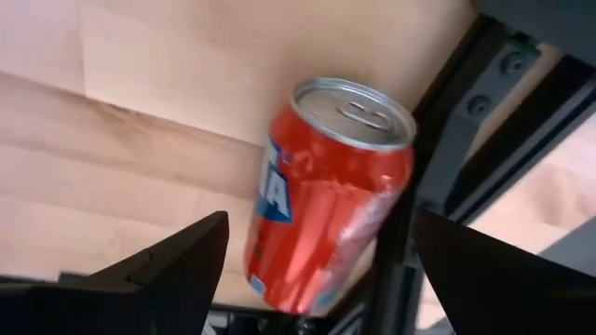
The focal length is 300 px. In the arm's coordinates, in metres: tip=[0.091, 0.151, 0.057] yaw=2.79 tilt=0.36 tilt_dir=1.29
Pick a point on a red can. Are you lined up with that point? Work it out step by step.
Red can: at (338, 162)
Spot straight below the gripper: (322, 196)
Error right in the image ~ 0.006 m
Error up in the image ~ 0.012 m
Image right, in the arm's axes = (cos(yaw), sin(yaw)) = (cos(2.79), sin(2.79)) = (-0.939, 0.344)
Image up, in the arm's axes = (-sin(yaw), cos(yaw)) = (-0.344, -0.939)
Move = error right * image right + error up * image up = 0.006 * (-0.939, 0.344) + 0.012 * (-0.344, -0.939) = (-0.010, -0.009) m
New position = tip + move = (0.091, 0.151) + (-0.010, -0.009) = (0.081, 0.142) m
Distance to move = sqrt((-0.010)**2 + (-0.009)**2) = 0.013 m
Lined up (within 0.02 m)? 0.013 < 0.02, so yes
